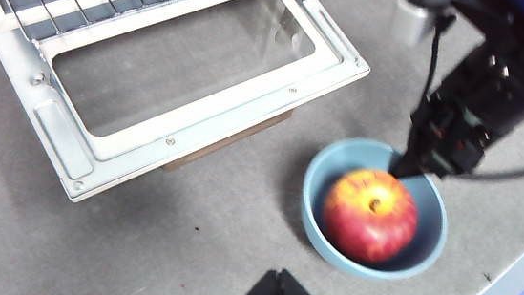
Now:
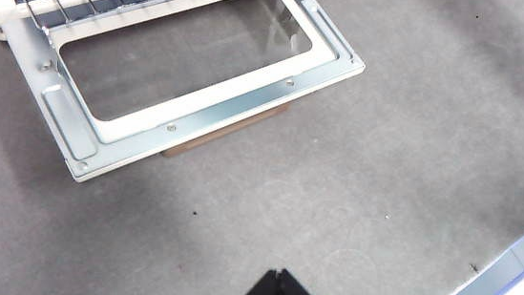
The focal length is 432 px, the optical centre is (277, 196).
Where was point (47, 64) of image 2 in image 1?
[39, 77]
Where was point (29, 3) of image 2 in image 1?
[17, 13]
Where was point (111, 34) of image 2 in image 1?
[105, 42]
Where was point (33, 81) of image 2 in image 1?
[25, 96]
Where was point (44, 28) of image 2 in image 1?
[34, 41]
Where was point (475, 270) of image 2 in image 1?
[488, 280]
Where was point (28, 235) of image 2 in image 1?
[24, 257]
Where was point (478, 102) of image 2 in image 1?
hidden
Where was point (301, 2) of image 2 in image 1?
[302, 2]
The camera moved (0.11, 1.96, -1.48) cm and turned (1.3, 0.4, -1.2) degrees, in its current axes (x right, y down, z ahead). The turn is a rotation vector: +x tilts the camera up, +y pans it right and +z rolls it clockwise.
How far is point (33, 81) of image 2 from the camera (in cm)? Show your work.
In image 1: (25, 96)
Lens distortion: small
Without the rotation = (25, 96) rotated by (-1.3, -0.4, 1.2) degrees = (24, 101)
Shift in y = 101 - 81 = 20 px
Pixels from centre = 101 - 196 = -95 px
Depth = (focal length × move down - pixels from centre × move ahead) / shift = (432 × 1.96 - (-95) × (-1.48)) / 20 = (846.72 - 140.6) / 20 = 706.12 / 20 = 35.3 cm
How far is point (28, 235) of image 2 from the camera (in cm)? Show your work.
In image 1: (24, 257)
Lens distortion: small
Without the rotation = (24, 257) rotated by (-1.3, -0.4, 1.2) degrees = (18, 262)
Shift in y = 262 - 235 = 27 px
Pixels from centre = 262 - 196 = 66 px
Depth = (focal length × move down - pixels from centre × move ahead) / shift = (432 × 1.96 - 66 × (-1.48)) / 27 = (846.72 - (-97.68)) / 27 = 944.4 / 27 = 35.0 cm
